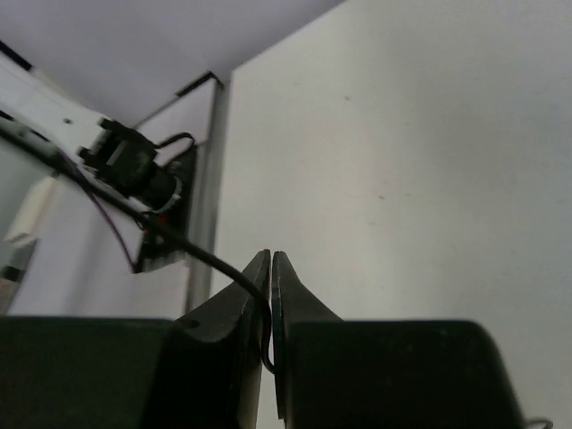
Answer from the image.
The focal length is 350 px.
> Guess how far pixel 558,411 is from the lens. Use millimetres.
approximately 208 mm
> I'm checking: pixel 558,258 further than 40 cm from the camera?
no
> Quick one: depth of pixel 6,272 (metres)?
approximately 0.74 m
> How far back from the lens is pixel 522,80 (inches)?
approximately 13 in
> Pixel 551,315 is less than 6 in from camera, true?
no
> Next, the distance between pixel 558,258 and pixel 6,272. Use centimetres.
approximately 94 cm
